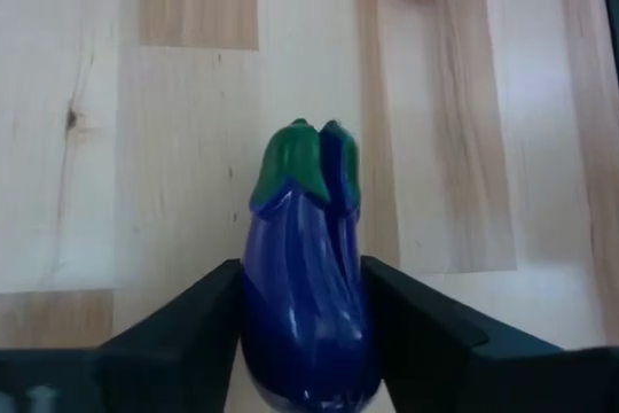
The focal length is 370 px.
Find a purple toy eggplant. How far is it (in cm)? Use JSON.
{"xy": [306, 330], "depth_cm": 7.8}
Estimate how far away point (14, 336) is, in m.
0.097
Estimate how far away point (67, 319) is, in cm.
9.9
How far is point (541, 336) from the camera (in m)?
0.120
